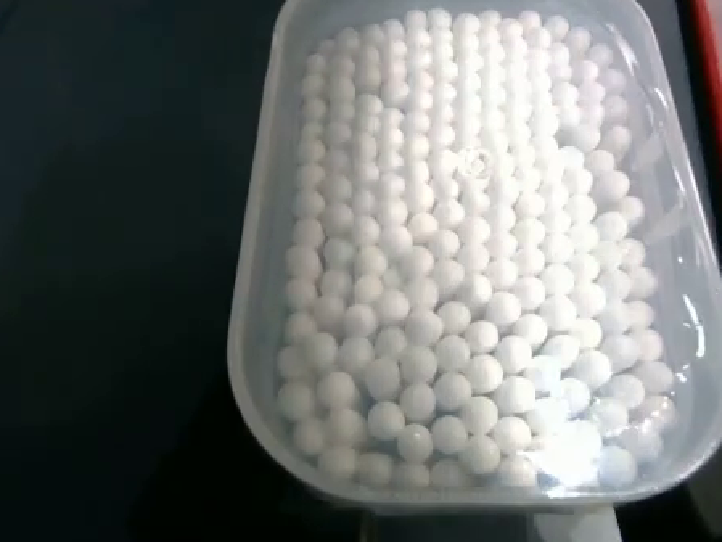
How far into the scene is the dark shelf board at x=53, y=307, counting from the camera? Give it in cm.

18.9 centimeters

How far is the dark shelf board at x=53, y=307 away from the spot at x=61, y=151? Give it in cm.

6.7 centimeters

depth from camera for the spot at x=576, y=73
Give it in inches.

3.7 inches

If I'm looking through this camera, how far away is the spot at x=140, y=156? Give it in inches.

8.3 inches

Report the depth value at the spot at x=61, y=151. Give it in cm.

21.8 centimeters

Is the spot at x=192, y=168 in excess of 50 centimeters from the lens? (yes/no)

No

